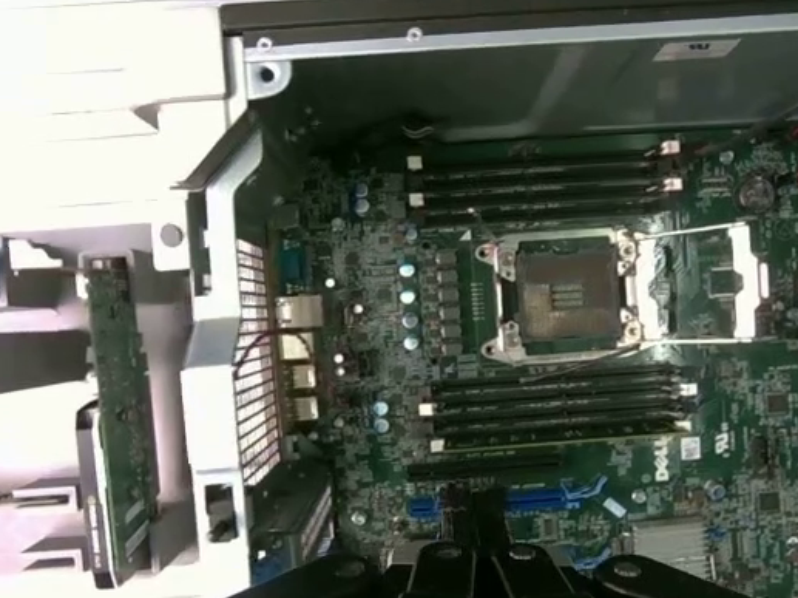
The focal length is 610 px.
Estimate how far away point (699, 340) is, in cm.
31.7
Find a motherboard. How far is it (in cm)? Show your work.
Pixel: (562, 328)
Endpoints: (535, 141), (553, 544)
Size in pixels = √((553 - 535)² + (544 - 141)²) = 403 px
True size ≈ 23.3 cm
Distance from the camera = focal length · true size / size in pixels = 610 · 23.3 / 403 = 35.3 cm
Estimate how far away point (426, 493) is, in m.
0.351
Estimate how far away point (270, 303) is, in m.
0.311
